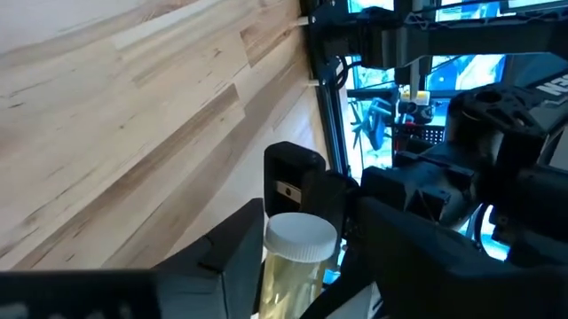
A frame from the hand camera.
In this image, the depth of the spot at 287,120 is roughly 45.8 cm.
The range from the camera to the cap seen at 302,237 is 11.5 cm.
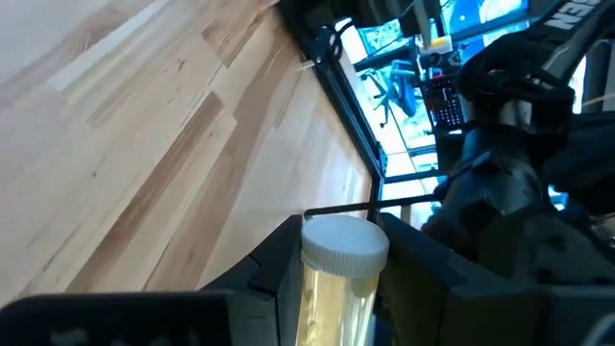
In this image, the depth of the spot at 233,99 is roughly 34.3 cm.
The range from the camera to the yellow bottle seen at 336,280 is 8.7 cm.
